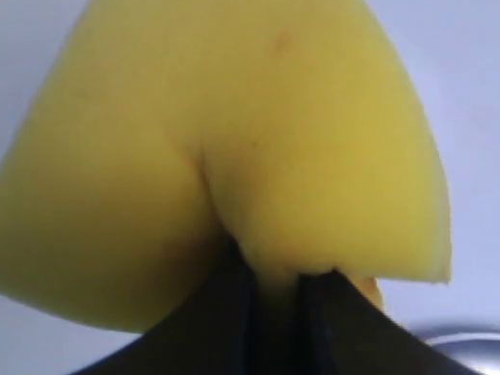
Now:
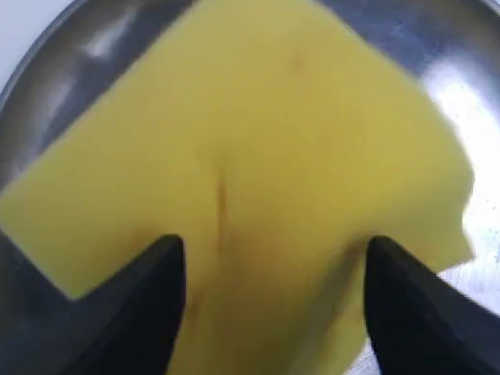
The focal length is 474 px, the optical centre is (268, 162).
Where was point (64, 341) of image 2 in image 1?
on the gripper
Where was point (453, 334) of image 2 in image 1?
on the gripper
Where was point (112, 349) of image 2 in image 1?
on the gripper
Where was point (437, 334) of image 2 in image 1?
on the gripper
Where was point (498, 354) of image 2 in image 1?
on the gripper
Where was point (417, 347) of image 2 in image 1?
on the gripper
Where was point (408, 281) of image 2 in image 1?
on the gripper
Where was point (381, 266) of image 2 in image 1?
on the gripper
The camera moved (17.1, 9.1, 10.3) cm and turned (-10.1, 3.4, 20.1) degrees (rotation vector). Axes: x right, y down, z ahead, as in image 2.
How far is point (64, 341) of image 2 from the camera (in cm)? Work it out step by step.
Match in image 1: it moves with the camera, so can't triangulate
Depth by eye ≈ 6.9 cm
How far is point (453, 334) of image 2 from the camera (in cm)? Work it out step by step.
Match in image 1: it moves with the camera, so can't triangulate
Depth by eye ≈ 7.4 cm
